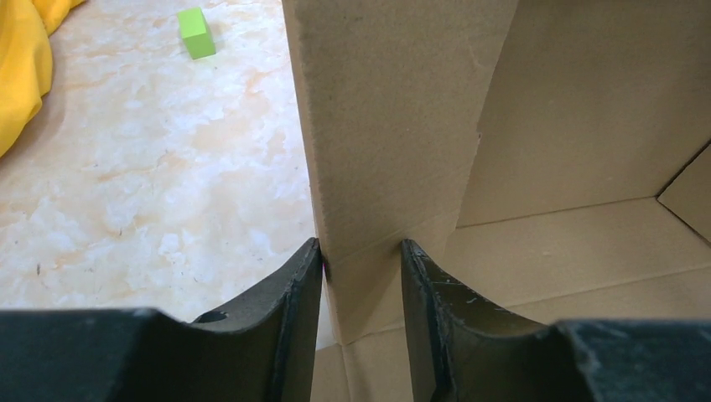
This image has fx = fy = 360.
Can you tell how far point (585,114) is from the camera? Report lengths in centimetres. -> Around 18.1 cm.
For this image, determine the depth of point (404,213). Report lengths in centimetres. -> About 13.4 cm from the camera.
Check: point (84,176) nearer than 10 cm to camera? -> No
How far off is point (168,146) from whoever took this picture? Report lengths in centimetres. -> Maybe 30.9 cm.
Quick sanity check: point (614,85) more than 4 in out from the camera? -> Yes
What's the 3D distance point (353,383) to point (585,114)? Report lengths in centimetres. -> They're about 18.9 cm apart.
